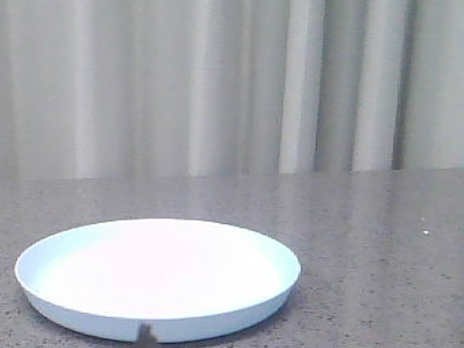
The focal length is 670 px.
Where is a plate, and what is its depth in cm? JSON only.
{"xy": [200, 280], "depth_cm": 46.0}
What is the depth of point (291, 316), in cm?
40.5
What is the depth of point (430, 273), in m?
0.463
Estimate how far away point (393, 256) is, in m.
0.502
